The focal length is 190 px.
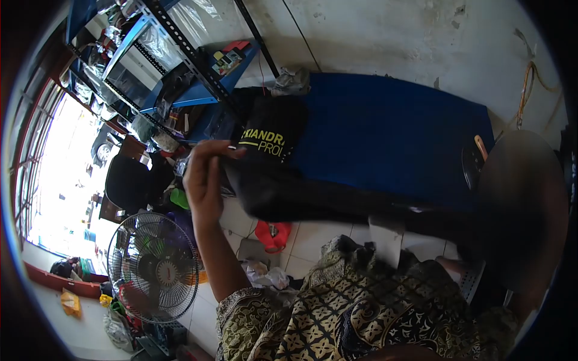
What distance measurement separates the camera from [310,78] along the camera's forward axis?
2.943ft

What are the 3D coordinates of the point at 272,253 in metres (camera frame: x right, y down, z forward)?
(-0.145, 0.634, 1.358)

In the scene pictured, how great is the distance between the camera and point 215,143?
0.19 meters

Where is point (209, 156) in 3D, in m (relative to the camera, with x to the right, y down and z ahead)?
(-0.095, -0.019, 0.199)

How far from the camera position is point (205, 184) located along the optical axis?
0.21m

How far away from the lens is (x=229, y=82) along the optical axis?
0.67 meters

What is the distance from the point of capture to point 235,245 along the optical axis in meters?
1.48

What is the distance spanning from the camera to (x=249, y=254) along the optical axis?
1317 mm

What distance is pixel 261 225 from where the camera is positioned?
55.62 inches

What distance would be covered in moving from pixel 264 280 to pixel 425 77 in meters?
1.70

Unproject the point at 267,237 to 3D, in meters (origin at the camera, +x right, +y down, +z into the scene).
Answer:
(-0.186, 0.515, 1.404)

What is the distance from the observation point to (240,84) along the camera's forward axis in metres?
1.07

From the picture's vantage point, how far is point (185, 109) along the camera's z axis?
3.927ft
